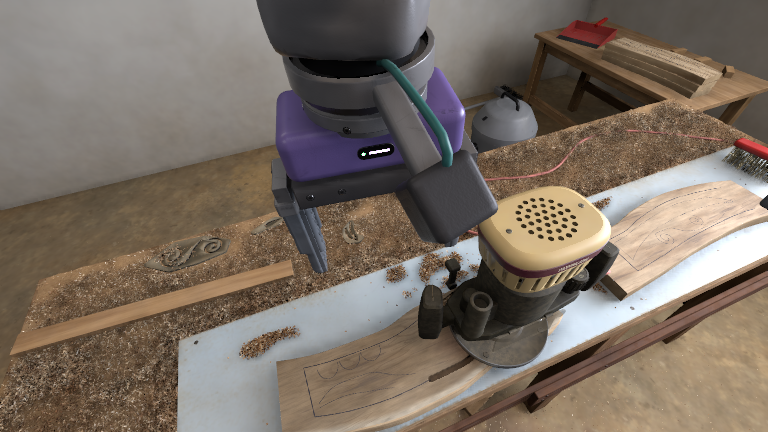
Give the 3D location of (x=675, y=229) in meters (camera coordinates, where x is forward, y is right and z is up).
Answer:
(0.733, 0.623, -0.029)

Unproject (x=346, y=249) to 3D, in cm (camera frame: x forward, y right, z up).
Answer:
(77.4, -8.5, -7.6)

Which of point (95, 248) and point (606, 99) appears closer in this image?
point (95, 248)

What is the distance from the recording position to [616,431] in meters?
1.17

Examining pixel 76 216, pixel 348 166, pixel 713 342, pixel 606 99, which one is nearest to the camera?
pixel 348 166

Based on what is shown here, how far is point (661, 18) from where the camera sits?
220.0 centimetres

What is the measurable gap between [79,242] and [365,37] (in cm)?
236.6

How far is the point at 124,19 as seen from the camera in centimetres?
165.9

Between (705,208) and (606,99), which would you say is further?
(606,99)

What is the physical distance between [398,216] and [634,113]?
905mm

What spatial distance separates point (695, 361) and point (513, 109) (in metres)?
1.30

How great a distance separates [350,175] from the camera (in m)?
0.18

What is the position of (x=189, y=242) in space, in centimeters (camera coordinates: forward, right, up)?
(80.1, -45.4, -6.2)

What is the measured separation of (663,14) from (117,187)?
11.850 ft

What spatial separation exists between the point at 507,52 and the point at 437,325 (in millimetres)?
2688

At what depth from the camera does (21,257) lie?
1776 millimetres

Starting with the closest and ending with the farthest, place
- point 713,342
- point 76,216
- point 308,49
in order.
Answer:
point 308,49, point 713,342, point 76,216

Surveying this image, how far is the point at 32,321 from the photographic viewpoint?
2.231 feet

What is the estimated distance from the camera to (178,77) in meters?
1.91

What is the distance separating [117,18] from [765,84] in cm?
303.6

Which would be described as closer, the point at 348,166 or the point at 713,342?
the point at 348,166

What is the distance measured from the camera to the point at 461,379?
540 millimetres

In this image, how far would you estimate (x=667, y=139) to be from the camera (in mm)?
1026
